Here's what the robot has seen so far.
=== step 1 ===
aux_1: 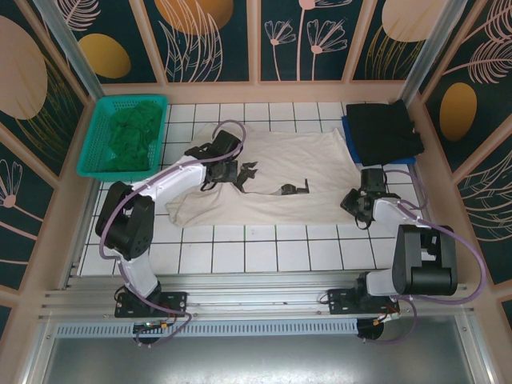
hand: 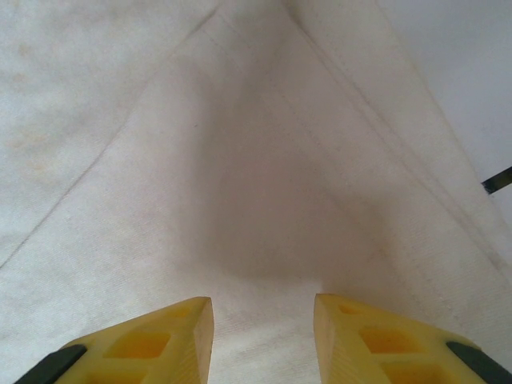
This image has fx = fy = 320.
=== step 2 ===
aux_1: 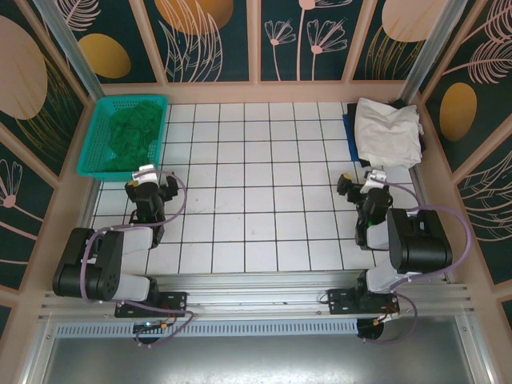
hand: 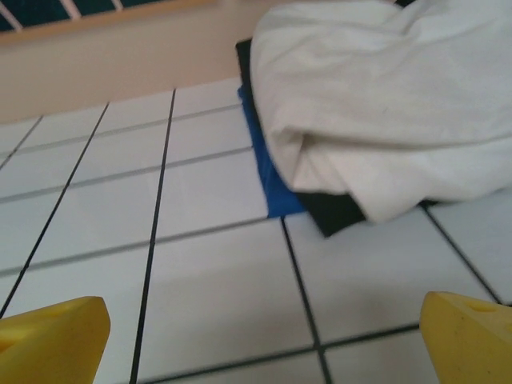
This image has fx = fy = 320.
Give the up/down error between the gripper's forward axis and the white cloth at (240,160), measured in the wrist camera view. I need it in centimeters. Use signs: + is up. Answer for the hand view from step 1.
3.5

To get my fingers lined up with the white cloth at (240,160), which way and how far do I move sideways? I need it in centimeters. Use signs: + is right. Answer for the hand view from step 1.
-0.7

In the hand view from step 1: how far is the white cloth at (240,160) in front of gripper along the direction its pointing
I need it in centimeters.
3.2

